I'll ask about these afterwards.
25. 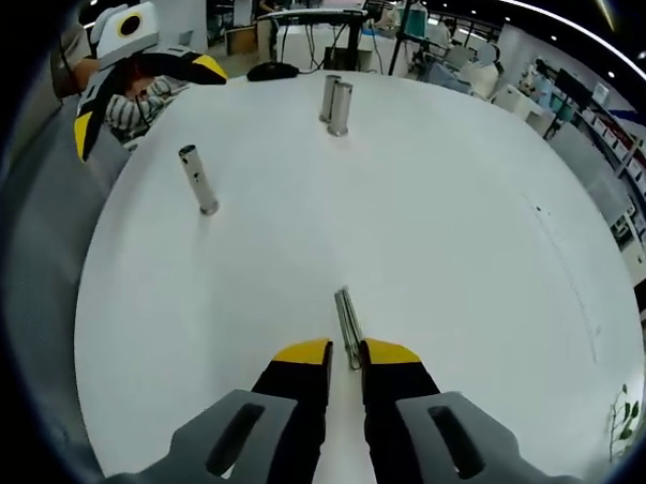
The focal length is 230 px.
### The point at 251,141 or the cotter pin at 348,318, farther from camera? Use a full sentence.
As for the point at 251,141 and the cotter pin at 348,318, the farther away is the point at 251,141.

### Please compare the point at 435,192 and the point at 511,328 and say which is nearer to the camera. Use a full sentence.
Of the point at 435,192 and the point at 511,328, the one in front from the camera's view is the point at 511,328.

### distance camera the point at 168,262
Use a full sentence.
The point at 168,262 has a depth from the camera of 0.148 meters.

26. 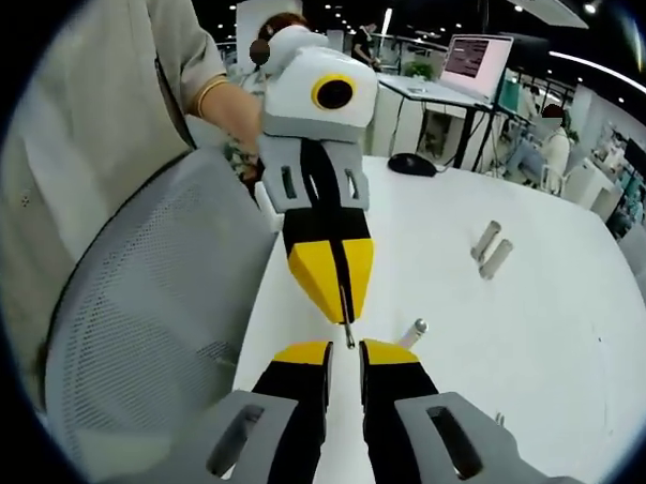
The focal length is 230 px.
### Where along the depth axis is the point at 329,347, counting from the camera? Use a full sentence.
The distance between the camera and the point at 329,347 comes out to 0.098 meters.

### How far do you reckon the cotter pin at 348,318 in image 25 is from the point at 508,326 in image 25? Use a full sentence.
The cotter pin at 348,318 in image 25 and the point at 508,326 in image 25 are 0.139 meters apart.

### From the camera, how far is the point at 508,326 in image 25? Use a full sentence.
The depth at the point at 508,326 in image 25 is 0.133 meters.

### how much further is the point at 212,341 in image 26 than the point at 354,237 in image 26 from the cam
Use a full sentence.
The point at 212,341 in image 26 is farther from the camera than the point at 354,237 in image 26 by 0.103 meters.

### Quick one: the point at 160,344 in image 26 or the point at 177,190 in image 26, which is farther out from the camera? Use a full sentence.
Comparing how far the point at 177,190 in image 26 and the point at 160,344 in image 26 are from the camera, the farther is the point at 177,190 in image 26.

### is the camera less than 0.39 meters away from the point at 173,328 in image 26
Yes.

